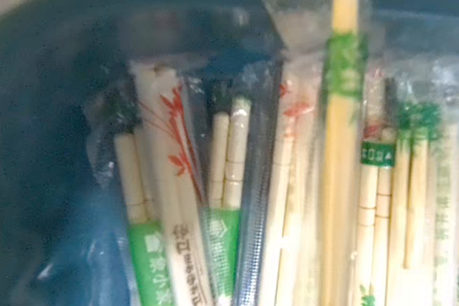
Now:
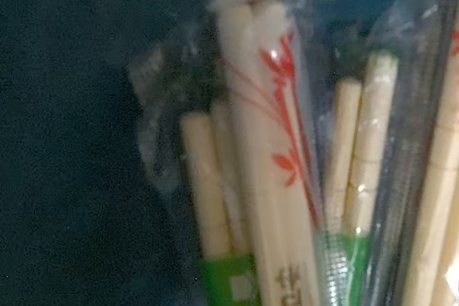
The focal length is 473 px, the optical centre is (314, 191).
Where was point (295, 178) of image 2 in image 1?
[184, 170]
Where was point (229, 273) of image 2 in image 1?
[145, 233]
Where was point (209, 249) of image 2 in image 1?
[133, 218]
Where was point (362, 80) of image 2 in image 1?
[228, 113]
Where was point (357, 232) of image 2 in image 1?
[231, 207]
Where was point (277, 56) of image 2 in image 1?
[171, 99]
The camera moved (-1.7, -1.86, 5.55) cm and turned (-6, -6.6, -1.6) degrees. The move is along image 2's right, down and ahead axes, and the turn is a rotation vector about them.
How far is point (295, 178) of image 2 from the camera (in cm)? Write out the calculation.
Match in image 1: (184, 170)
Lens distortion: small
Without the rotation = (184, 170) rotated by (6, 6.6, 1.6) degrees = (241, 118)
Disparity in y = 118 - 178 = -60 px
Pixels from centre = 118 - 191 = -73 px
Depth = (focal length * move down - pixels from centre * move ahead) / disparity = (473 * (-1.86) - (-73) * 5.55) / (-60) = (-879.78 - (-405.15)) / (-60) = -474.63 / (-60) = 7.9 cm
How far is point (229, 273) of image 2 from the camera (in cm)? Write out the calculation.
Match in image 1: (145, 233)
Lens distortion: small, but non-square pixels can throw off triangulation
Depth by eye: about 8.6 cm
